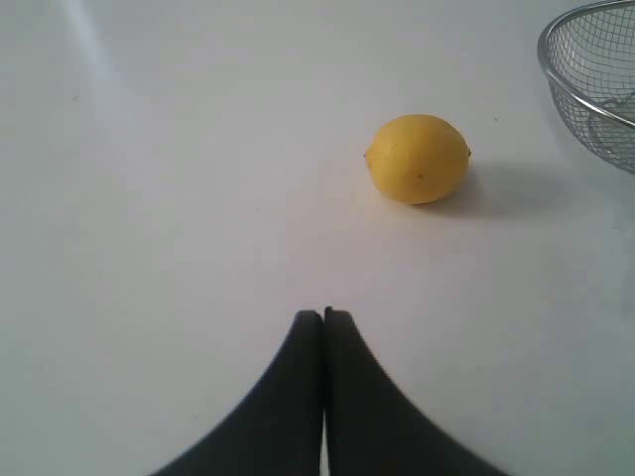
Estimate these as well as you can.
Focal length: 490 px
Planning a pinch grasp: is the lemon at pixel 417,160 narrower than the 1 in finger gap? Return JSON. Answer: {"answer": false}
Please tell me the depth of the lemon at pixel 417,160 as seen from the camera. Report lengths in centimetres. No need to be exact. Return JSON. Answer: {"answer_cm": 28}
